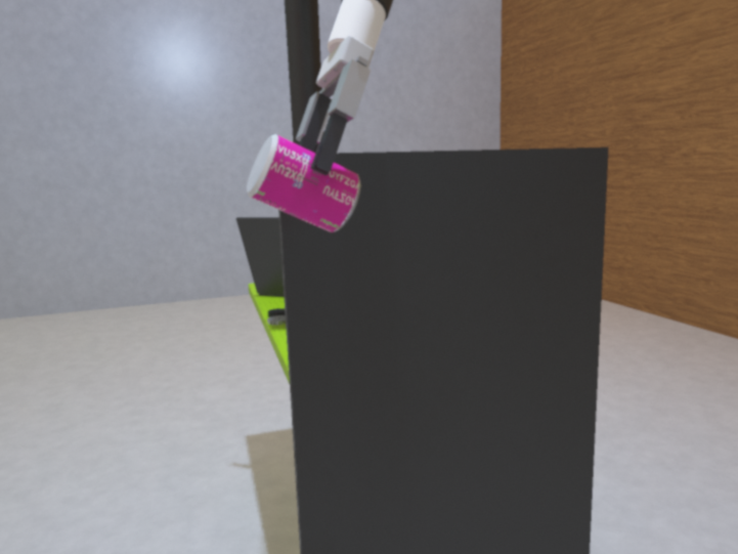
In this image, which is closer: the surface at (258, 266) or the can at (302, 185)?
the can at (302, 185)
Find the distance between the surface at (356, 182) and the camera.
~25.0 inches
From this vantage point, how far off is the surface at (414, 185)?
~34.0 inches
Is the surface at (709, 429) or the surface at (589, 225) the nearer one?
the surface at (589, 225)
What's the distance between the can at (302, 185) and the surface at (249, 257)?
~35.9 inches
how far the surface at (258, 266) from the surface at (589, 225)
~33.5 inches
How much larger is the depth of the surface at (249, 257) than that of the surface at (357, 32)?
~32.7 inches
